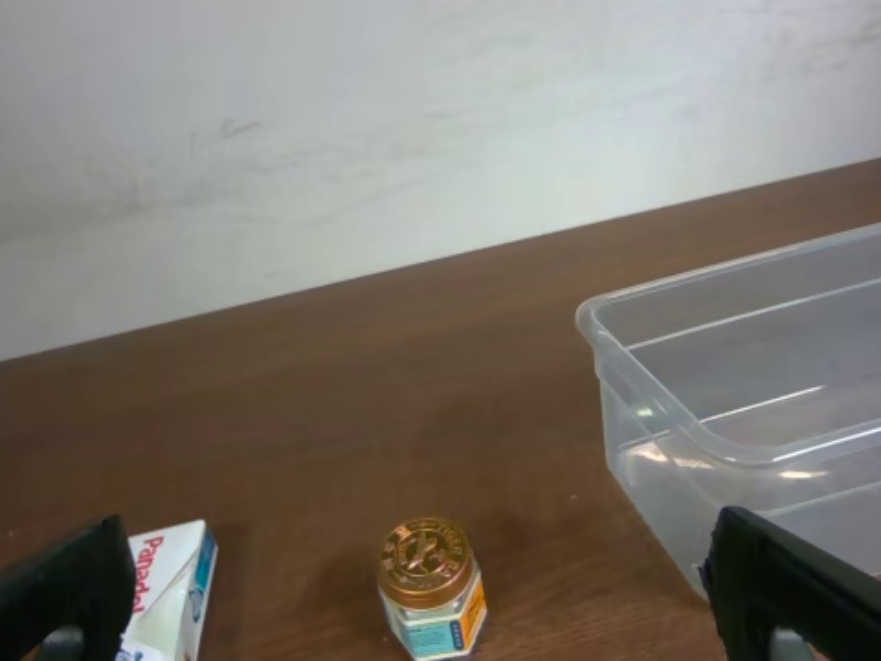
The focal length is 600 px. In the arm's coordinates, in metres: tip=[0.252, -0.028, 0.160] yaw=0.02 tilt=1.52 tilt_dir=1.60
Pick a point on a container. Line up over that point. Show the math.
Container: pixel (430, 571)
Spot straight below the gripper: below the picture
Gap right in the picture: about -0.018 m
Gap up in the picture: about 0.093 m
Picture right, in the arm's axes = (cos(yaw), sin(yaw)) = (cos(0.02), sin(0.02)) = (1.000, 0.020)
Picture up, in the arm's axes = (-sin(yaw), cos(yaw)) = (-0.020, 1.000)
Move = gap right * picture right + gap up * picture up = -0.018 * (1.000, 0.020) + 0.093 * (-0.020, 1.000) = (-0.020, 0.093) m
Goal = tip + move = (0.252, -0.028) + (-0.020, 0.093) = (0.232, 0.065) m
Length of the move = sqrt((-0.020)^2 + 0.093^2) = 0.095 m
Already lined up (within 0.02 m)? 0.095 >= 0.02, so no
